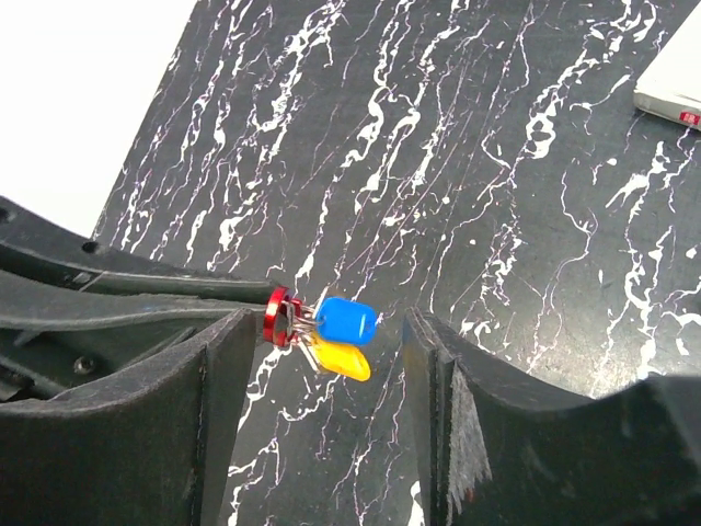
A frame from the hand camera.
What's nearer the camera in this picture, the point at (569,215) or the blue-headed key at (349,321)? blue-headed key at (349,321)
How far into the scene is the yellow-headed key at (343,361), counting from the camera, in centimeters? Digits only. 20.9
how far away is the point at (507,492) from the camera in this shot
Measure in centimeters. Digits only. 6.3
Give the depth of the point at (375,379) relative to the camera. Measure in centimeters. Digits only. 38.2
